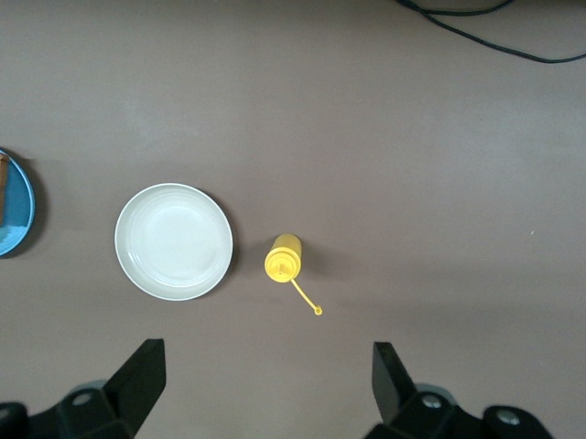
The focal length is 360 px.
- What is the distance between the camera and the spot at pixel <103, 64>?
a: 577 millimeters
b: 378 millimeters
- a
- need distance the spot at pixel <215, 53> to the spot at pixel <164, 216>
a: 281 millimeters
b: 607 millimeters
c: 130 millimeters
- a
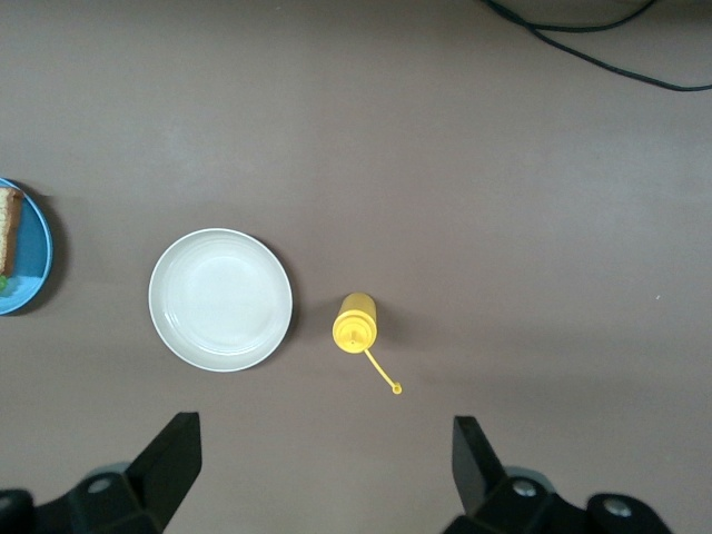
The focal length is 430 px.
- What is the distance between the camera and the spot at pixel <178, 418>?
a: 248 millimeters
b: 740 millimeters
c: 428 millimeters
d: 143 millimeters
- d
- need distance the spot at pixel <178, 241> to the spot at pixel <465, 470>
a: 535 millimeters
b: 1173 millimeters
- a
